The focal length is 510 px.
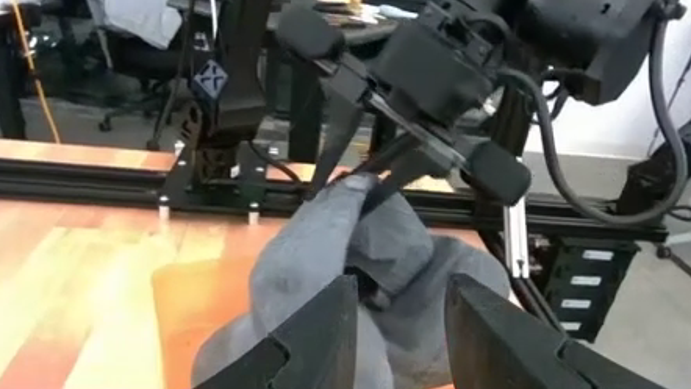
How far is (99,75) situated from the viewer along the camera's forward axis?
3.341 meters

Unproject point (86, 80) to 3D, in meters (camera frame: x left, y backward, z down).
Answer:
(1.677, -3.334, -0.737)

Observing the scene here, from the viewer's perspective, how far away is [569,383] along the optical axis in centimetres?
6.0

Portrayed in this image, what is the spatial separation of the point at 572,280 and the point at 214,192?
0.534 meters

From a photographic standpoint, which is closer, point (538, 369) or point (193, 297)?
point (538, 369)

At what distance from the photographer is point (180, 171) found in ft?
2.265

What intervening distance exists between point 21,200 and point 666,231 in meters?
0.887

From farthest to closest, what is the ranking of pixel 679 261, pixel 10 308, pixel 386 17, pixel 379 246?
pixel 679 261 > pixel 386 17 > pixel 10 308 > pixel 379 246

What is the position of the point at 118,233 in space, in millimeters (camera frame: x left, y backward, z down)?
(263, -589, 46)

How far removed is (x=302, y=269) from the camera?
25.2cm

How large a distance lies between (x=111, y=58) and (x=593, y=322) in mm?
2987

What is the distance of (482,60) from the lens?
29.6cm

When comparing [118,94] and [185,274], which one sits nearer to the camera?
[185,274]

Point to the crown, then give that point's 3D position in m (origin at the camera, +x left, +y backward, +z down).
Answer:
[352,194], at (-0.004, -0.310, 0.000)

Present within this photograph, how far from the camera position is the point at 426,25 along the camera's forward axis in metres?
0.278

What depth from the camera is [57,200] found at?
63.5cm

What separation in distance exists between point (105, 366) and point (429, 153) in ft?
1.028

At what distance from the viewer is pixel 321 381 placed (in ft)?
0.203
